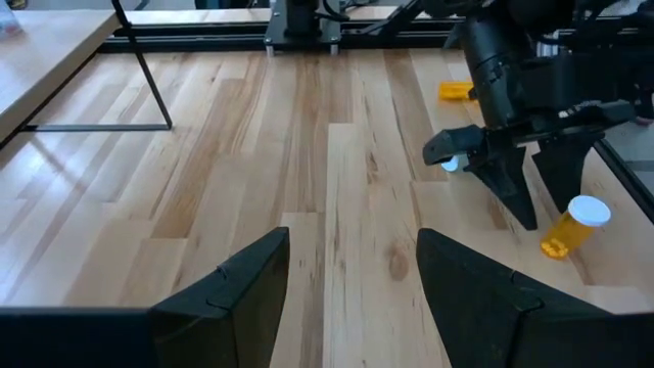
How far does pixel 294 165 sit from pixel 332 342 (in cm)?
19.8

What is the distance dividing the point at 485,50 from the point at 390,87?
21.1 cm

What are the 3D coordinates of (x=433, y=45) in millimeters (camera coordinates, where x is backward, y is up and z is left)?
(-561, 241, -178)

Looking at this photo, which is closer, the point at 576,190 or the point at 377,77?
the point at 576,190

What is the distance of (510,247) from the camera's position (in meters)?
0.303

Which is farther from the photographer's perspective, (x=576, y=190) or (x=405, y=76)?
(x=405, y=76)

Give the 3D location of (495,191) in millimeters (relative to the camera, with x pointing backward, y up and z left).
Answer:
(-284, -4, -143)

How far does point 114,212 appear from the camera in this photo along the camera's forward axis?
1.117ft

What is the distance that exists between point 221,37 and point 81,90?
0.763 ft

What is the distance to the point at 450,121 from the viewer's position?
16.91 inches

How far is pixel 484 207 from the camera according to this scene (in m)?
0.336

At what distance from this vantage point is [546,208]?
333mm

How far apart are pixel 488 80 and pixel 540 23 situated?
0.063 meters

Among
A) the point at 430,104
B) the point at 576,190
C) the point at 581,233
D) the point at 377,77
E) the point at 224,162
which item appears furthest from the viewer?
the point at 377,77

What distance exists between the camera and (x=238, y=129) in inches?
16.81

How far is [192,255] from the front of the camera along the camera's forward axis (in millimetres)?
305

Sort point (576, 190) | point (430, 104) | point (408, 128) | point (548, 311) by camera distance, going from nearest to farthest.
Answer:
point (548, 311), point (576, 190), point (408, 128), point (430, 104)

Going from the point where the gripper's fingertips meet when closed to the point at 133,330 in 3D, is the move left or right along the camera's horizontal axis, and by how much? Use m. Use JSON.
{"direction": "left", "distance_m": 0.031}

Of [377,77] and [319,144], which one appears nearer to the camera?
[319,144]

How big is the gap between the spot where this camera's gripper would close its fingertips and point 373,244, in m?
0.205

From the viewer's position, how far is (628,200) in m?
0.336

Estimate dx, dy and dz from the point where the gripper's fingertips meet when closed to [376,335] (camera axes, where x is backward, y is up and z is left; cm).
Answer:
(-14.6, -9.6, -2.6)

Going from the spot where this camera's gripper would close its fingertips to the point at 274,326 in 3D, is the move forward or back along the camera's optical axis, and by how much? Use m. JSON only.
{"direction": "back", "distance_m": 0.023}

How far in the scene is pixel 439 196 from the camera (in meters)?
0.345

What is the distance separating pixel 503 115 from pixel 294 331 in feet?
0.789

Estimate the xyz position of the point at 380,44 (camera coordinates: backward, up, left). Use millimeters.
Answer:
(-561, 242, -87)

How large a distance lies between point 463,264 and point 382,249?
23.1 cm
